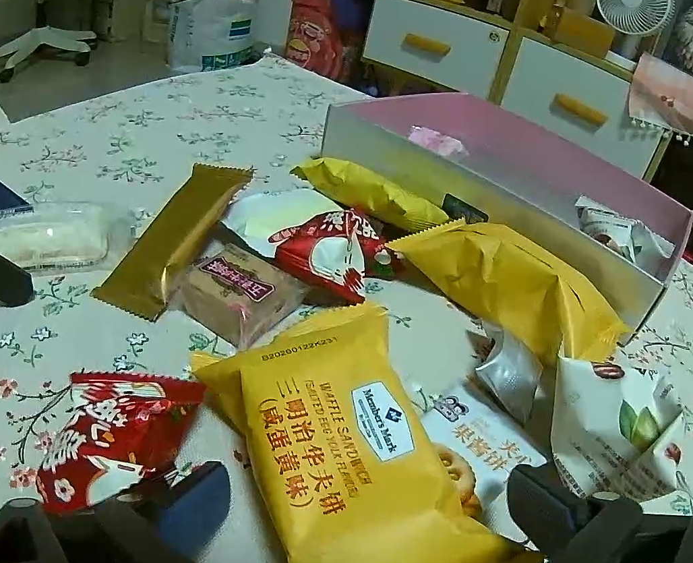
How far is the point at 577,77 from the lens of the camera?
917 mm

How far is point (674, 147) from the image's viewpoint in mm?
834

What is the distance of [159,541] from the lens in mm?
69

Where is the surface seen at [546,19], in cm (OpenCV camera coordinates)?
(43.4, -61.0, 96.2)

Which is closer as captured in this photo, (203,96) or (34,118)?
(34,118)

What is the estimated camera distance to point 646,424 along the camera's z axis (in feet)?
0.472

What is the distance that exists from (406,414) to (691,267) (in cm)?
38.0

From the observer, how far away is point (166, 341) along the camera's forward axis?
20.4 centimetres

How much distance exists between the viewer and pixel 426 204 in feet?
0.929

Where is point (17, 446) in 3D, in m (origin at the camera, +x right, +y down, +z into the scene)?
(-0.122, 0.055, 0.147)

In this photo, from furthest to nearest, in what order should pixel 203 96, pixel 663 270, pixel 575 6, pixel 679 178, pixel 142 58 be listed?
pixel 142 58, pixel 575 6, pixel 679 178, pixel 203 96, pixel 663 270

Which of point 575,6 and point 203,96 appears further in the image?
point 575,6

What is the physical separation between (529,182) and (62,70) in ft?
6.286

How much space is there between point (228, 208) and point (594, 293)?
19.7 centimetres

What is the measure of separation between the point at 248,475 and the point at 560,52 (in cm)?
106.0

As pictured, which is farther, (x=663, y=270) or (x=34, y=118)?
(x=34, y=118)

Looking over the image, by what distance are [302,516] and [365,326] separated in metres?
0.063

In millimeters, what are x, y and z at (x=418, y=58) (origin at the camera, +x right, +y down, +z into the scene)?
(167, -550, 1131)

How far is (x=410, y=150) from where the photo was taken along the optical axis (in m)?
0.309

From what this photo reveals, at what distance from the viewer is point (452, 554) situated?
11.0cm

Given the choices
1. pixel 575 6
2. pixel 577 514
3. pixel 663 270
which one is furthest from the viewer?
pixel 575 6

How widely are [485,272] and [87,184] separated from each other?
0.261 m

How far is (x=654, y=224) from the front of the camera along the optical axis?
379 millimetres
